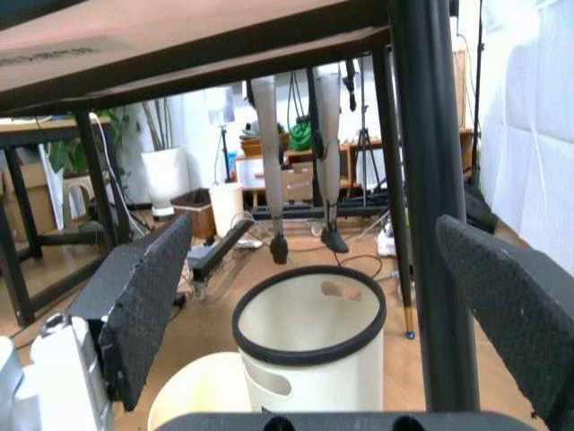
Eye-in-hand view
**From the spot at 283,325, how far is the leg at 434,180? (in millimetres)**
360

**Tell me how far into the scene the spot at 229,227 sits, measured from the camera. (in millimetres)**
2084

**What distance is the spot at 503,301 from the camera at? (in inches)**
3.2

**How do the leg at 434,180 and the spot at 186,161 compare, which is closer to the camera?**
leg at 434,180

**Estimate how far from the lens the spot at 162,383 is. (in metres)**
1.005

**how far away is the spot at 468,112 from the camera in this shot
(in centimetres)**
193.6

